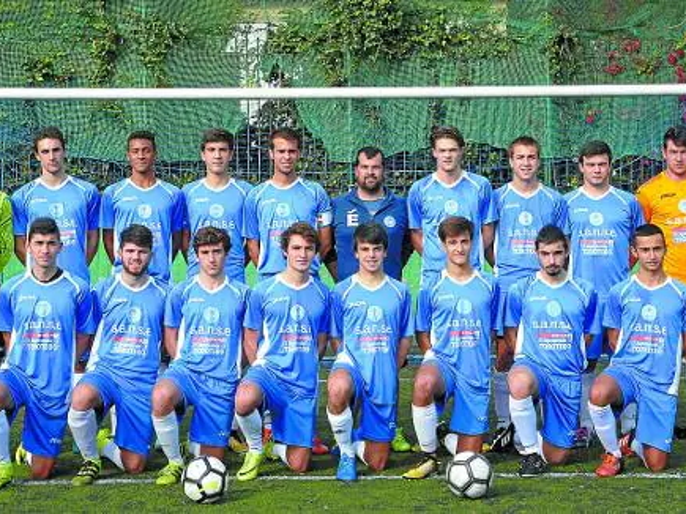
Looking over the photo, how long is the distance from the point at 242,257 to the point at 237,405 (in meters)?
1.40

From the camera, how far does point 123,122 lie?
1058cm

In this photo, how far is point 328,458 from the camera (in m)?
6.61

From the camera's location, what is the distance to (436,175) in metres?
7.25

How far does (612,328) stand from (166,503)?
7.86 ft

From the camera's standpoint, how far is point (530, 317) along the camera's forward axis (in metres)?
6.43

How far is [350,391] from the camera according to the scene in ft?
20.1

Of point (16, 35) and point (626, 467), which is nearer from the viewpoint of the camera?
point (626, 467)

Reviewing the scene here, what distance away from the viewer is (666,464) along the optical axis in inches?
249

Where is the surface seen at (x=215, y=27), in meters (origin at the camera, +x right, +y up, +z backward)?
(-1.31, 2.36, -13.32)

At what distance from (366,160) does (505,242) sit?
0.88m

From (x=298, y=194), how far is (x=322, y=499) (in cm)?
207

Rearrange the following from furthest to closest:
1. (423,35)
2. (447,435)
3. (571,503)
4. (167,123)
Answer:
(423,35), (167,123), (447,435), (571,503)

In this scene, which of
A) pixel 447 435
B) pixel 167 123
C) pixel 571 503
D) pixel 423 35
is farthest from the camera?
pixel 423 35

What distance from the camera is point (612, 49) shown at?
1331cm

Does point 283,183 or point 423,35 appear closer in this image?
point 283,183

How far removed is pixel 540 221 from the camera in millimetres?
7062

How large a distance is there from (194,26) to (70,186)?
649cm

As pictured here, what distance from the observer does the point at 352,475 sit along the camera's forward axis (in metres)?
6.05

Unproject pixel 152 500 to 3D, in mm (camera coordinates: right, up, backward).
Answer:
(-833, -1064, -5650)

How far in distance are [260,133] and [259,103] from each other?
254 mm

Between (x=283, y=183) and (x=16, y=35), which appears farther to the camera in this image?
(x=16, y=35)

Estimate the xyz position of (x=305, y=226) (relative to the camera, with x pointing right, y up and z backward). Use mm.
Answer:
(-184, 149, -6298)
